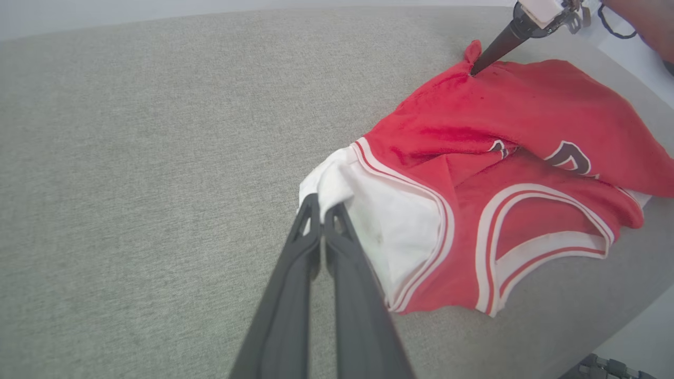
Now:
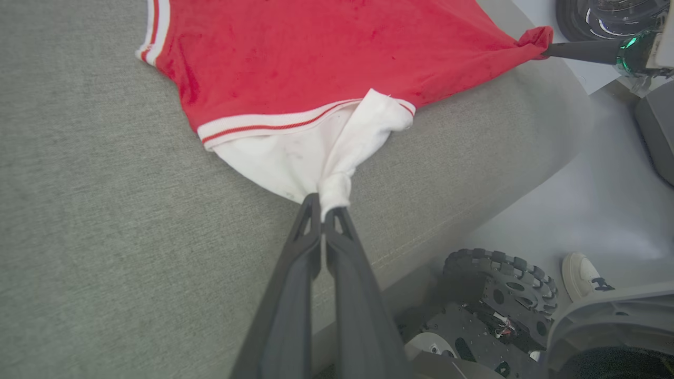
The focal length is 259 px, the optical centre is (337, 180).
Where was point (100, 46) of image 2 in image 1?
[210, 177]
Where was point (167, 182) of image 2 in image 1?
hidden
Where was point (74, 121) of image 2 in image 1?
[184, 259]
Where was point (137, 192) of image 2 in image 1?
[232, 336]
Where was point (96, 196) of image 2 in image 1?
[197, 339]
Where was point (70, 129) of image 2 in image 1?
[180, 267]
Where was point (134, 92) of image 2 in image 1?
[236, 226]
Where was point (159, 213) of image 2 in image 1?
hidden
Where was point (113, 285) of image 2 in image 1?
out of view
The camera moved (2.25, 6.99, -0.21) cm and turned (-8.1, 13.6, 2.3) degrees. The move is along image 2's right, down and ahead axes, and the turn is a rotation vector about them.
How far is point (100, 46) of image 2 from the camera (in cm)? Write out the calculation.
In image 1: (210, 177)
Lens distortion: too large to triangulate
Depth ≈ 17.0 cm
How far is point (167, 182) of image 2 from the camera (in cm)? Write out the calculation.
In image 1: hidden, so can't triangulate
Depth ≈ 15.7 cm
